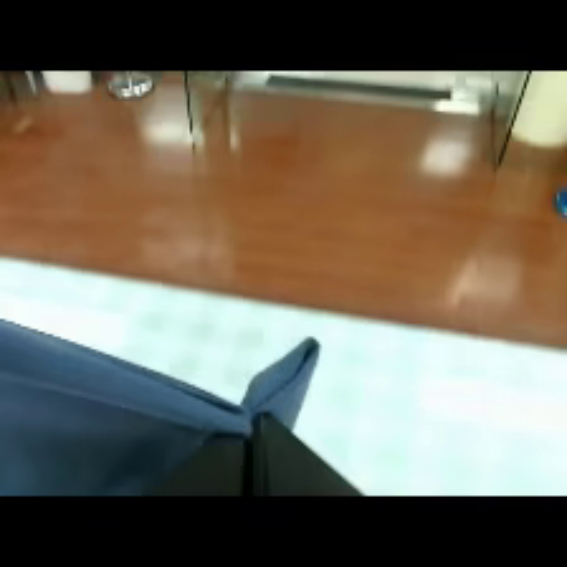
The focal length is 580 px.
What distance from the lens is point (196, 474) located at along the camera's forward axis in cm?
14.1

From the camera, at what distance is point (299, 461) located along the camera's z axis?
0.493 feet

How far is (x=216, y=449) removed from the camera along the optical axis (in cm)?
15.9

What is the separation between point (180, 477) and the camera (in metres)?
0.14
